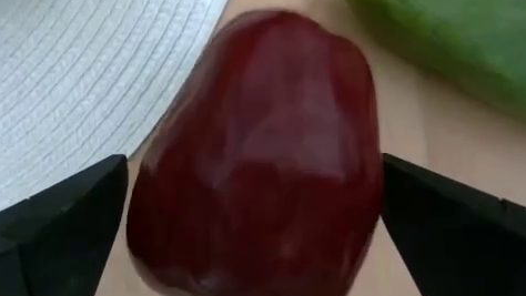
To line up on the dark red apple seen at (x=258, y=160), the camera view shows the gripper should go up.
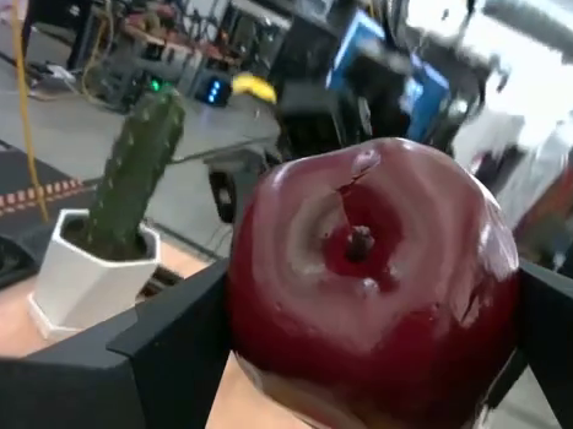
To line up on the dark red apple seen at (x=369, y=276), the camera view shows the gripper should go up.
